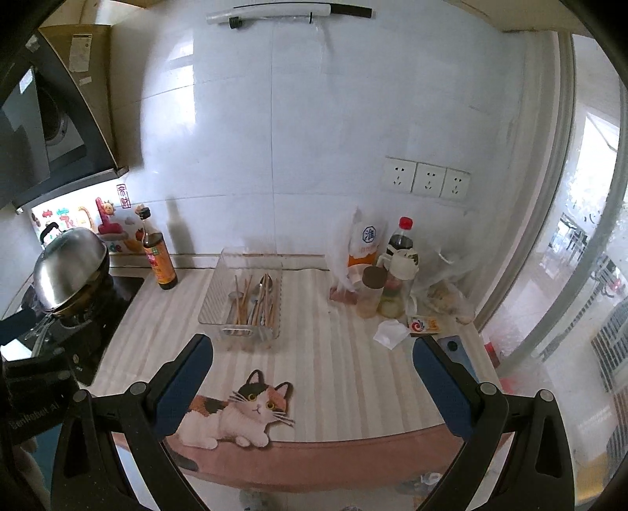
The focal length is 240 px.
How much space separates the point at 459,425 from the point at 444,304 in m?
0.575

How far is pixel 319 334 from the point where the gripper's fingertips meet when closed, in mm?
429

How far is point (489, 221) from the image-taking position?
622 mm

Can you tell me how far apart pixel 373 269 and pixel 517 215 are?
445 millimetres

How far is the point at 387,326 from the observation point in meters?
0.554

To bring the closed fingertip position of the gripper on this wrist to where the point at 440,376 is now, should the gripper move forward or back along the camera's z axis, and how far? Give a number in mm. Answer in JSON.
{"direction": "back", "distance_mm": 46}

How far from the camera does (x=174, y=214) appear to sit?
0.591 meters

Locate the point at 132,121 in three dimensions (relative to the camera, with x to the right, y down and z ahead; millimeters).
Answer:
(-467, -383, 394)

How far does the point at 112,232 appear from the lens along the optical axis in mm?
600

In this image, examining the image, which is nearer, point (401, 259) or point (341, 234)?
point (401, 259)

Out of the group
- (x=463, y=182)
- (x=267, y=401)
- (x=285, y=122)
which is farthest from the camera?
(x=463, y=182)

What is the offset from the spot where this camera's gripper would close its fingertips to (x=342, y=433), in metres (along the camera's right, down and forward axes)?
(0.048, 0.253, 0.231)

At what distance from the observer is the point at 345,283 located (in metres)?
0.598

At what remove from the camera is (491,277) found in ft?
1.926

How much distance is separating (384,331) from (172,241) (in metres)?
0.655

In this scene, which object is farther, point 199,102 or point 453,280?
point 453,280

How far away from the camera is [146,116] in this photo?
0.396 metres

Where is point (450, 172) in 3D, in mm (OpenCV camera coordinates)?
(366, -267, 539)

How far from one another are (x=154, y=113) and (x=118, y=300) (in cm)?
53.9

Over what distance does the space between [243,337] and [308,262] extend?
31.2cm

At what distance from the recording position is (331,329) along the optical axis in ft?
1.828

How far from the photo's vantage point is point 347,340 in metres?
0.533

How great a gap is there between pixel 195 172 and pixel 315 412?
60.7 centimetres

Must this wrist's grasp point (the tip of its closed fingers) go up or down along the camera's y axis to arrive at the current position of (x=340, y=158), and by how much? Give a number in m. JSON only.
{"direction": "up", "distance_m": 0.304}

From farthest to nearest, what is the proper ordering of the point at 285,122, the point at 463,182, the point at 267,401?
1. the point at 463,182
2. the point at 285,122
3. the point at 267,401

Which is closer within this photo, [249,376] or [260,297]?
[249,376]

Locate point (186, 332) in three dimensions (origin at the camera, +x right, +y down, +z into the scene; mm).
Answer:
(-308, 147, 511)
